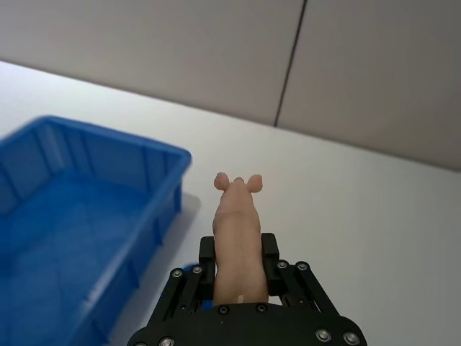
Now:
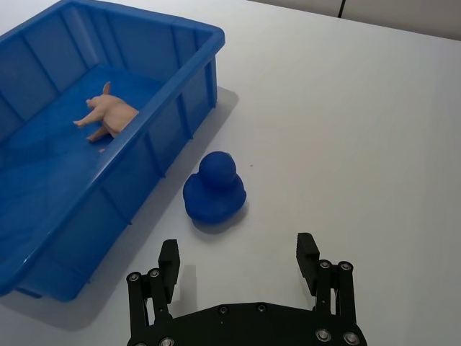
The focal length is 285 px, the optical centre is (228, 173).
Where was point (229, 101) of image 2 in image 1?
[192, 205]
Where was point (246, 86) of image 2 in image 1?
[206, 190]
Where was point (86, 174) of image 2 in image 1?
[79, 308]
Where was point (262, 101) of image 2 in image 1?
hidden
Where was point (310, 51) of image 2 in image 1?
[256, 157]
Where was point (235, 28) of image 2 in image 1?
[191, 134]
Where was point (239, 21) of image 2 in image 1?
[194, 128]
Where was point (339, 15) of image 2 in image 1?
[275, 124]
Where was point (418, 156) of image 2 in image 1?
[350, 249]
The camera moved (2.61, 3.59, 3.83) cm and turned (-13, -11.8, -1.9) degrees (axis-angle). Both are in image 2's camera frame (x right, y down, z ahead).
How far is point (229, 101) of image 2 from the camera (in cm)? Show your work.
Match in image 1: (192, 205)
Lens distortion: small
Corrected for the turn = (192, 205) rotated by (13, 11.8, 1.9) degrees = (251, 140)
Shift in y = 140 − 101 = 39 px
Pixels from centre = 140 − 173 = -33 px
Depth = (focal length × move down − pixels from centre × move ahead) ÷ shift = (285 × 3.59 − (-33) × 3.83) ÷ 39 = (1023.15 − (-126.39)) ÷ 39 = 1149.54 ÷ 39 = 29.5 cm
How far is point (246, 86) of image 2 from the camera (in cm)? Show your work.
Match in image 1: (206, 190)
Lens distortion: small
Corrected for the turn = (206, 190) rotated by (13, 11.8, 1.9) degrees = (266, 125)
Shift in y = 125 − 86 = 39 px
Pixels from centre = 125 − 173 = -48 px
Depth = (focal length × move down − pixels from centre × move ahead) ÷ shift = (285 × 3.59 − (-48) × 3.83) ÷ 39 = (1023.15 − (-183.84)) ÷ 39 = 1206.99 ÷ 39 = 30.9 cm
